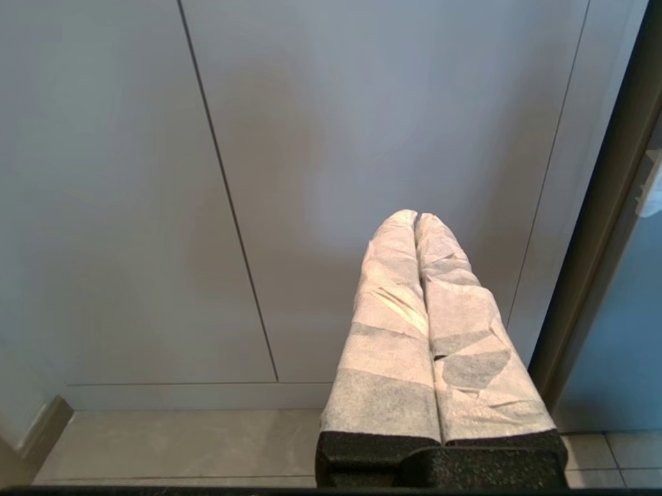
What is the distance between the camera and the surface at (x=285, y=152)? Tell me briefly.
In camera coordinates, the surface at (x=285, y=152) has a depth of 61.0 cm.
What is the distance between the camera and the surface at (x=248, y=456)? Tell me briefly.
In camera coordinates, the surface at (x=248, y=456) has a depth of 95.0 cm.
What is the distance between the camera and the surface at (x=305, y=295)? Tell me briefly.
In camera coordinates, the surface at (x=305, y=295) has a depth of 78.7 cm.
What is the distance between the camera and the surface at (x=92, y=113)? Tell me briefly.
In camera coordinates, the surface at (x=92, y=113) has a depth of 58.6 cm.
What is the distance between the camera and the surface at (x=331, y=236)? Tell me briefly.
In camera coordinates, the surface at (x=331, y=236) has a depth of 69.9 cm.
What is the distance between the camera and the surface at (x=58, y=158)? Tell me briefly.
In camera coordinates, the surface at (x=58, y=158) has a depth of 63.0 cm.
